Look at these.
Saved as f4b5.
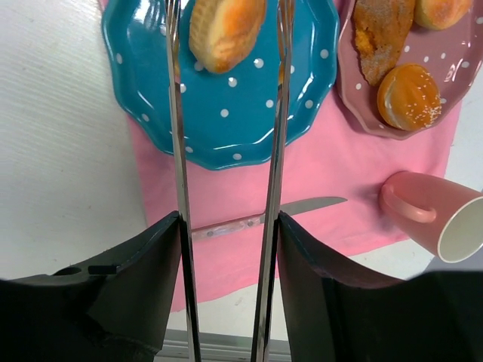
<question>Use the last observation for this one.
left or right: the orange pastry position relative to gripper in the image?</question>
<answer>right</answer>
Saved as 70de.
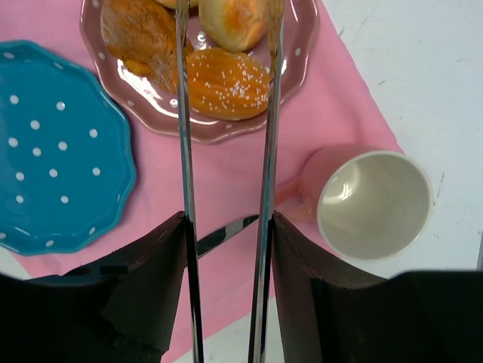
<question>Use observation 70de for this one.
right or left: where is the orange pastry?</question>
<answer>left</answer>
